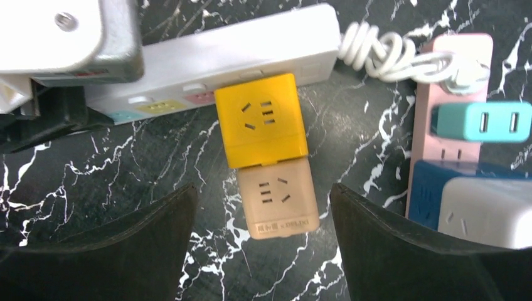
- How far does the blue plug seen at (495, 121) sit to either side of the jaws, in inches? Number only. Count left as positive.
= -5.8
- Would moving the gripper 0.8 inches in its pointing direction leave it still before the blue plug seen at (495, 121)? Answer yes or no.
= Yes
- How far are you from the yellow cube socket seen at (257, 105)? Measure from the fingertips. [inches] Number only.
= 2.7
